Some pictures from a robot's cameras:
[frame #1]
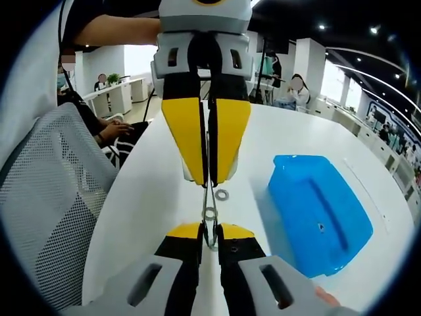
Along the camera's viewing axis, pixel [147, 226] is 14.0 cm out.
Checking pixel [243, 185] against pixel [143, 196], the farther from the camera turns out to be pixel [243, 185].
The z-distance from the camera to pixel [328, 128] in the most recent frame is 51.4 cm.
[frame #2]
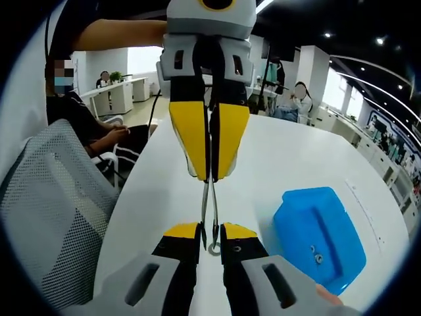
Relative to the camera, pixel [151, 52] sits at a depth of 297.0 cm.
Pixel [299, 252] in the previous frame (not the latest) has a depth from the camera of 10.6 cm.
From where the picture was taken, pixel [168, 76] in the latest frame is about 7.9 cm away.
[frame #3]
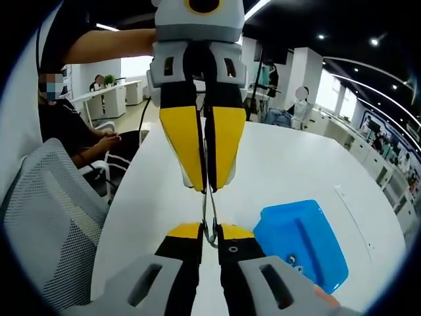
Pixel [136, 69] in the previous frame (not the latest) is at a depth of 322.6 cm.
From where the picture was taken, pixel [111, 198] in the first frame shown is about 16.3 cm away.
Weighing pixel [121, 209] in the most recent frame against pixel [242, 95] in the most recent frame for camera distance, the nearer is pixel [242, 95] in the most recent frame.
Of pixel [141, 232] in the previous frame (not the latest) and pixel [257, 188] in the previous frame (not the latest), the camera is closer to pixel [141, 232] in the previous frame (not the latest).
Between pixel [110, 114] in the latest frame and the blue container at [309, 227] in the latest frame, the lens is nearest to the blue container at [309, 227] in the latest frame.
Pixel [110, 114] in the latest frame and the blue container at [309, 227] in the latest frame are 368.1 cm apart.
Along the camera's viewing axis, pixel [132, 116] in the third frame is 260.8 cm out.
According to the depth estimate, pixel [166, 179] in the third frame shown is 27.4 cm from the camera.
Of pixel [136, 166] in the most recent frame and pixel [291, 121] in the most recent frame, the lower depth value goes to pixel [136, 166] in the most recent frame.
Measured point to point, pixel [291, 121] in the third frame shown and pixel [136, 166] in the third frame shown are 219.3 cm apart.
